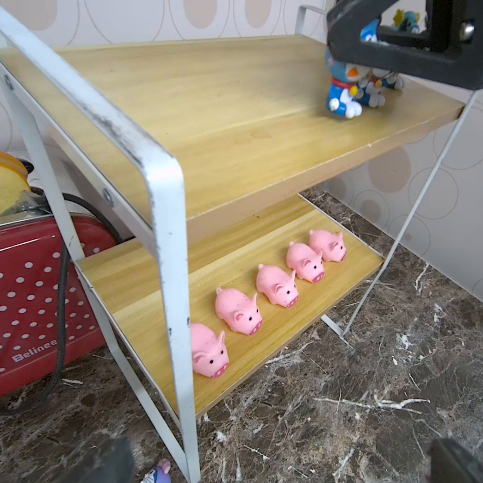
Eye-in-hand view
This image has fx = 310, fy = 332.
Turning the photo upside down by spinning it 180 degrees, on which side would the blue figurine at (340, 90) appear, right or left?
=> Left.
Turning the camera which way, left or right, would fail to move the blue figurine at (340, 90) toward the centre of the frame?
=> Left.
